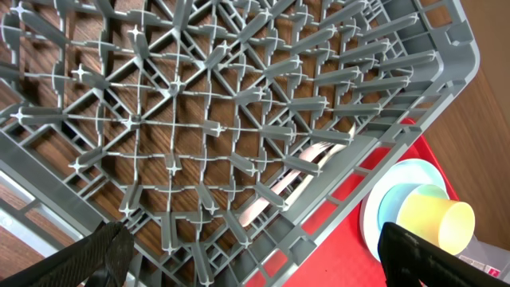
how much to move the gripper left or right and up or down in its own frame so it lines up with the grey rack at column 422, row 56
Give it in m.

Right: 0.229 metres; up: 0.027 metres

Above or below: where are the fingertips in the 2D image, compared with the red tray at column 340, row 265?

Above

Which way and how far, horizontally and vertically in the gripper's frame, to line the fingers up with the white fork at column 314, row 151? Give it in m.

Right: 0.078 metres; down: 0.085 metres

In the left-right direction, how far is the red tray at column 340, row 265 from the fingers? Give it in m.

Right: 0.138 metres

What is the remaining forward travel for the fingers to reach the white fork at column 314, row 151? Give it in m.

Around 0.232 metres

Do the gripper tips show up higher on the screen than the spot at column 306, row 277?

Yes

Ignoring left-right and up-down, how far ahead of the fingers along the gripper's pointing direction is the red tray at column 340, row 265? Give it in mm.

Around 217 millimetres

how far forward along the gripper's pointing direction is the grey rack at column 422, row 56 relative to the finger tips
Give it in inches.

Around 11.7 inches

